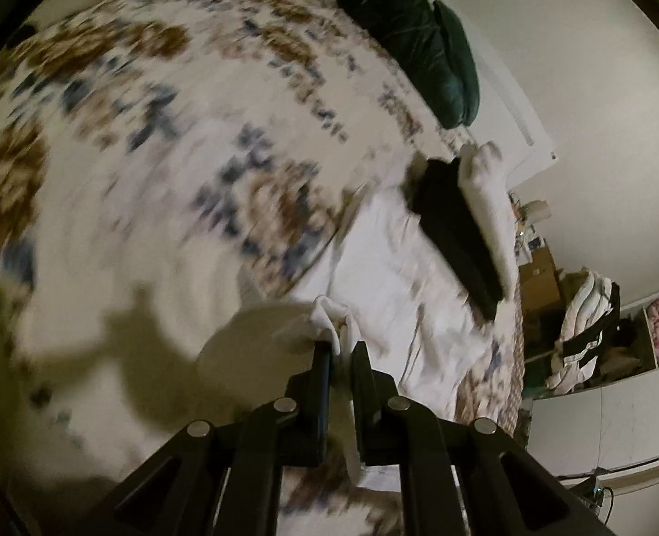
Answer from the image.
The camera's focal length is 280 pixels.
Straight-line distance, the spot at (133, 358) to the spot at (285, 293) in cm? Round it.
17
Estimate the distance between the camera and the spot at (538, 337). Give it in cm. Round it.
163
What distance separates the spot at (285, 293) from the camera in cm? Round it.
30
